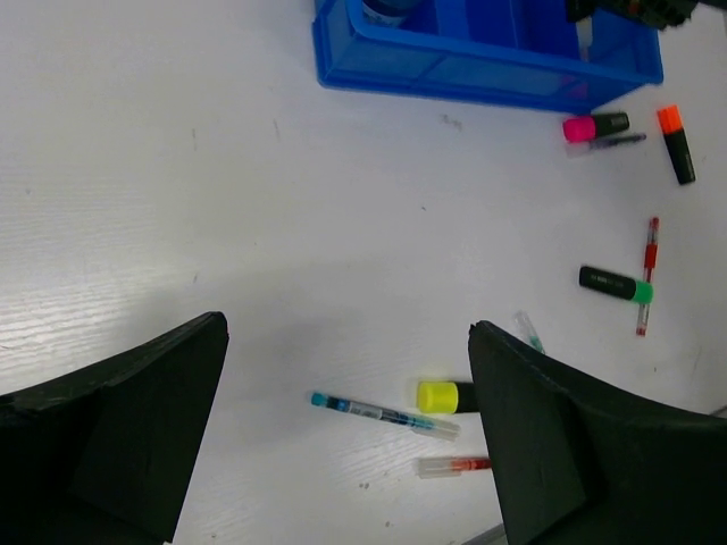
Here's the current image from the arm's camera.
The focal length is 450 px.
The blue pen near 423,425 is positioned to the gripper's right.
Ignoring sideways offset, the blue pen near 423,425 is ahead of the fingertips along the tool axis by 6.2 cm.
